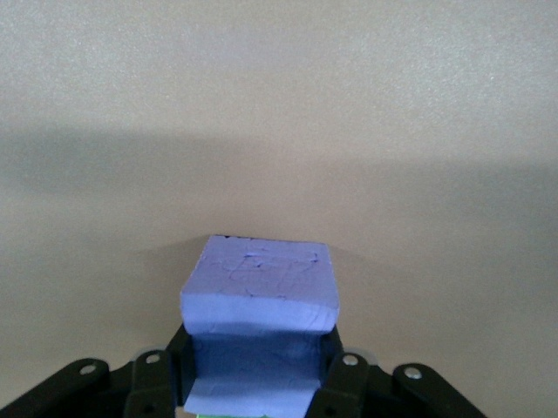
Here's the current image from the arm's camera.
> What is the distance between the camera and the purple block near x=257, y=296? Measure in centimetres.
12.4 cm, roughly.
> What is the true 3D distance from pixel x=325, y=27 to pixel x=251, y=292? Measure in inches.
It comes to 4.7 in.
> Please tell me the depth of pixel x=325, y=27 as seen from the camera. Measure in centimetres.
The depth is 14.9 cm.
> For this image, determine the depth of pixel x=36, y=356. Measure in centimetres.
Approximately 20.2 cm.
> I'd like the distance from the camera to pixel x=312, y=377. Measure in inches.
It's roughly 5.2 in from the lens.
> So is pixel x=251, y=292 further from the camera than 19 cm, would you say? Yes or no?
No
